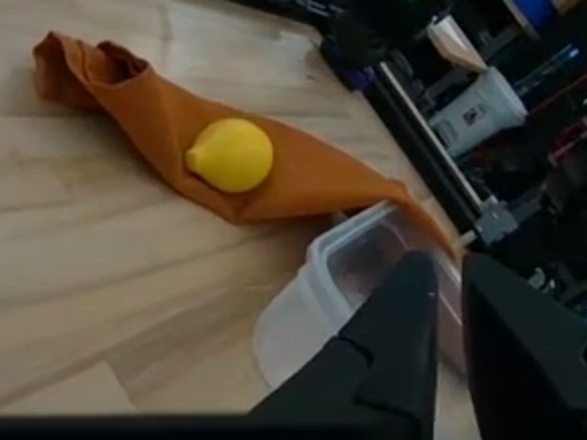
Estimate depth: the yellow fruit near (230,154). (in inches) Somewhere near 14.8 inches.
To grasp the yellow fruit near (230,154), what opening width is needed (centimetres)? Around 4.5 centimetres, I'd say.
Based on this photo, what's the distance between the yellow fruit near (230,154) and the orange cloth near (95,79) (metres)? They're about 0.086 metres apart.
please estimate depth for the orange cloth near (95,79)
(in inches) Maybe 12.4 inches.
